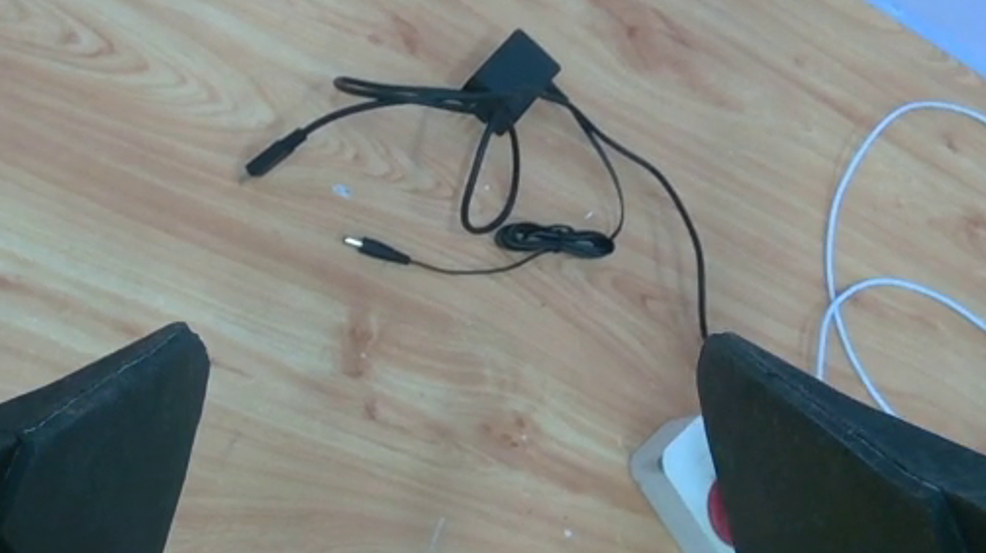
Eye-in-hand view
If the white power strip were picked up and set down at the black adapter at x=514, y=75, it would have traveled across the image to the left.
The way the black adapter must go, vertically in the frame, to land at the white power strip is down.
